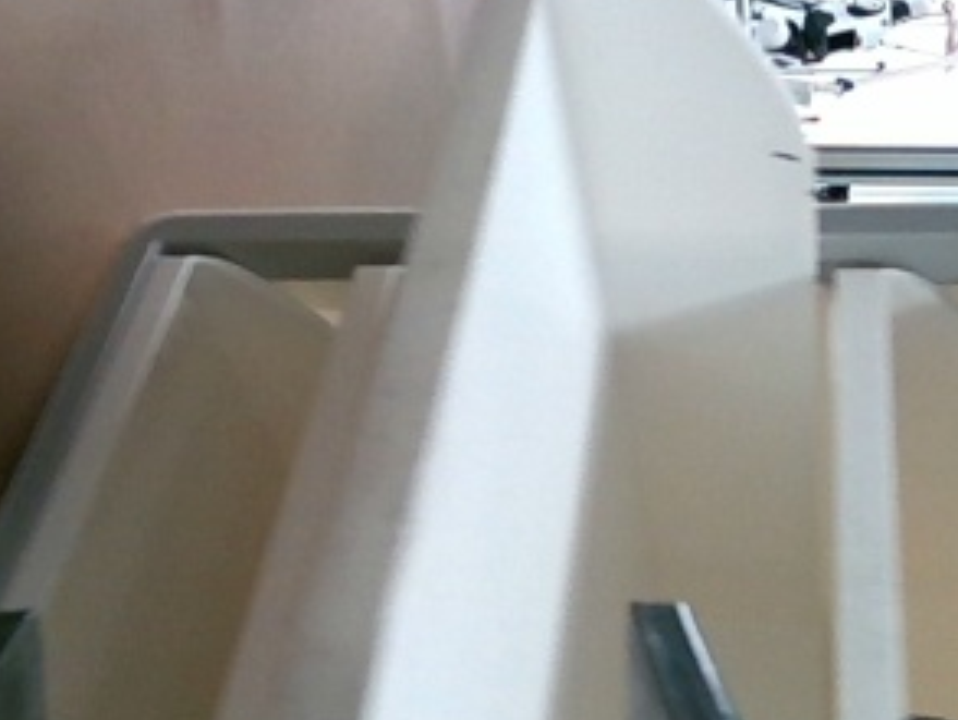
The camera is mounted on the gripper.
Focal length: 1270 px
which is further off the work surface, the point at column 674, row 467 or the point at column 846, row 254 the point at column 846, row 254
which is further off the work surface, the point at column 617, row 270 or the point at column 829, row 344 the point at column 829, row 344
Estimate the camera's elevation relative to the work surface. 0.201 meters
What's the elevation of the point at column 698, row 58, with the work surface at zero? 0.180 meters
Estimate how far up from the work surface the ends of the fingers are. 0.144 meters
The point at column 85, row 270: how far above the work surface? 0.000 meters
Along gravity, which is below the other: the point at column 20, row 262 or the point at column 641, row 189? the point at column 20, row 262
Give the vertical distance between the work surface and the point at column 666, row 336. 0.171 meters
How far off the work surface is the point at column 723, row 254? 0.184 meters
